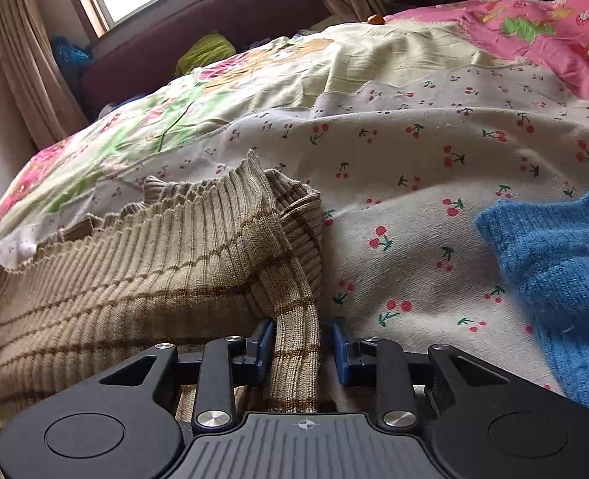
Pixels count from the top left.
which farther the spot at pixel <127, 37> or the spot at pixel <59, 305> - the spot at pixel <127, 37>
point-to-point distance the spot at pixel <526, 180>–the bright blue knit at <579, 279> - 89 mm
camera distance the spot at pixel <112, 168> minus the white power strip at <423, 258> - not in this picture
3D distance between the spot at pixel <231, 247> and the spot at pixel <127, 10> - 2376 mm
